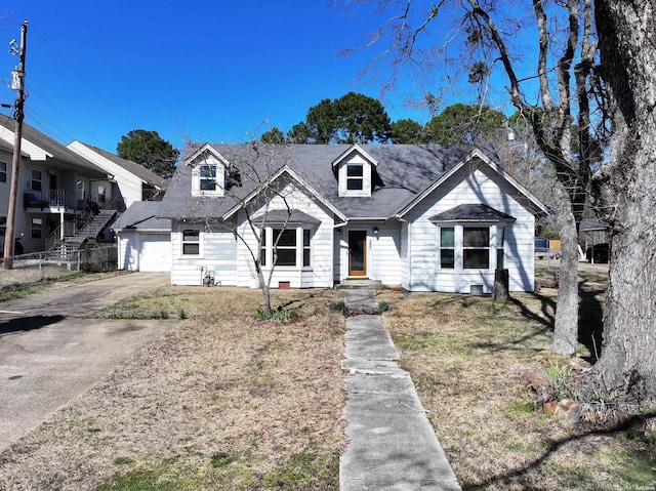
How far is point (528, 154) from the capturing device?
379 inches

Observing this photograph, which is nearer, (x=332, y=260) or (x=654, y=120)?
(x=654, y=120)

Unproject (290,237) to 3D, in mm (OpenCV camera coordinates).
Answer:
(-1401, -307, 15578)

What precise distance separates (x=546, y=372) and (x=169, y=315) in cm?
879

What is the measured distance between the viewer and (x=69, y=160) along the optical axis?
25.9 meters

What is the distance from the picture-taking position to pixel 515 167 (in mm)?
25578

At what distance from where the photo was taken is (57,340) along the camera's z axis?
8375 millimetres

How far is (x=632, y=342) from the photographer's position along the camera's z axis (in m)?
4.56

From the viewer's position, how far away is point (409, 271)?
1488 centimetres

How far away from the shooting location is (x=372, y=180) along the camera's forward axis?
691 inches

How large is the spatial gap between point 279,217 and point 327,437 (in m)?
11.4

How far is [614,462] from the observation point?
372 cm

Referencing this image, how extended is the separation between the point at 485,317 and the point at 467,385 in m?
5.43

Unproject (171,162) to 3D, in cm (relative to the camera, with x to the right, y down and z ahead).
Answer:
(-406, -216, 1080)

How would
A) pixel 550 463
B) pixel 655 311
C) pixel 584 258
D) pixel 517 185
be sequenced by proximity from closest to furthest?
pixel 550 463, pixel 655 311, pixel 517 185, pixel 584 258

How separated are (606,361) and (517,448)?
1.63 metres

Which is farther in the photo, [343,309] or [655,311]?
[343,309]

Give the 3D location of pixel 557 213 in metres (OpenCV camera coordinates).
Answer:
(3.89, -0.54, 7.07)

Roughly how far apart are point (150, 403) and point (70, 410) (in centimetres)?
89

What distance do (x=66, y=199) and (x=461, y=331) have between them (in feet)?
85.0

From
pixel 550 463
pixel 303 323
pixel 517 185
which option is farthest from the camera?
pixel 517 185

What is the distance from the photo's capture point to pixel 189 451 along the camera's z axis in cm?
402

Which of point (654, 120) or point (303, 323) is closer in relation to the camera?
point (654, 120)
